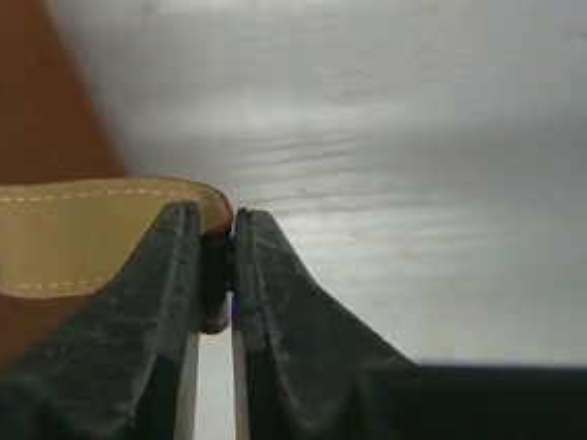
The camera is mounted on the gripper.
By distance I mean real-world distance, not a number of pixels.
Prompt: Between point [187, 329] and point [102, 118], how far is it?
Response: Roughly 13.1 cm

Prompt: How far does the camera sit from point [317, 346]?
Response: Roughly 8.9 cm

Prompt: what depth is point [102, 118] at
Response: Roughly 22.5 cm

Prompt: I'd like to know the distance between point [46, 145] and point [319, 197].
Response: Roughly 6.6 cm

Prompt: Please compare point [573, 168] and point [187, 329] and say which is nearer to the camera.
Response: Point [187, 329]

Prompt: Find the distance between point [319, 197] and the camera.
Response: Roughly 22.0 cm

